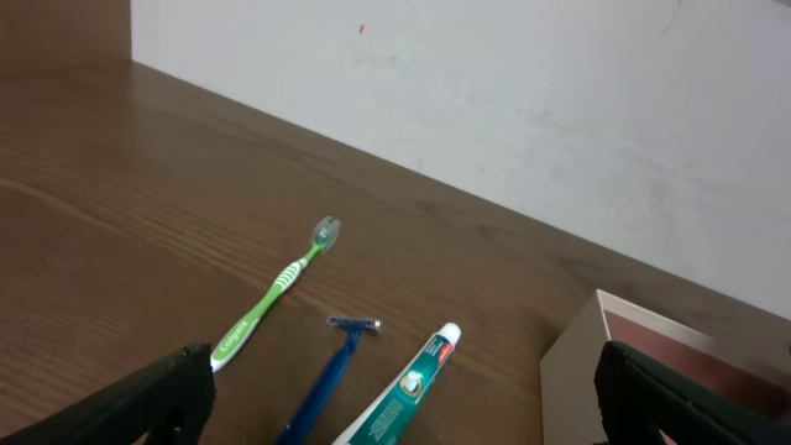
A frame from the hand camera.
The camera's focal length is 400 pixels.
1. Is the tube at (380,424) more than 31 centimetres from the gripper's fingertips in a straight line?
No
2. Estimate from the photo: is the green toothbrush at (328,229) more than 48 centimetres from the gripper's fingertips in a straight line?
No
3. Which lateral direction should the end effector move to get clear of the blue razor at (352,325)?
Right
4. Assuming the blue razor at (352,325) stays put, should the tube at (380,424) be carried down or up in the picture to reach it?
Up
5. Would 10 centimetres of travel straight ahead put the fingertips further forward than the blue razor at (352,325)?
No
